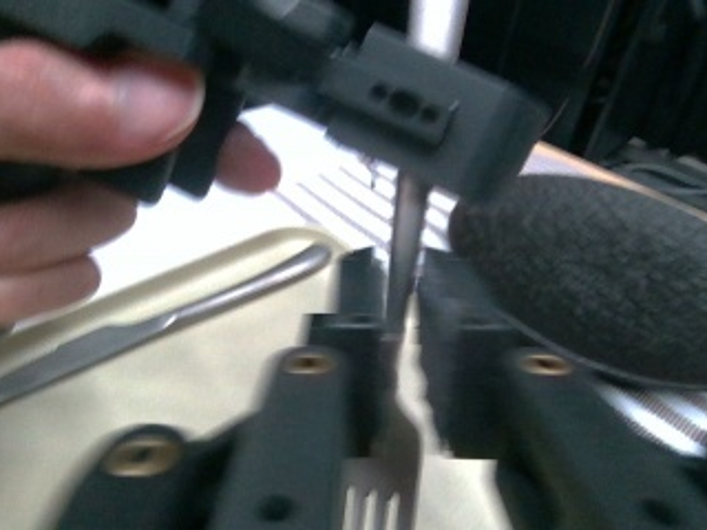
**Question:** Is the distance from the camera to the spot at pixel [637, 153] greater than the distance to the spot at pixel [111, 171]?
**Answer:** yes

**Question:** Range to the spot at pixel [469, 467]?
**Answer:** Maybe 0.211 m.

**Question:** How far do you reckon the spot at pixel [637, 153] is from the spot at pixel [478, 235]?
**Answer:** roughly 2.022 m

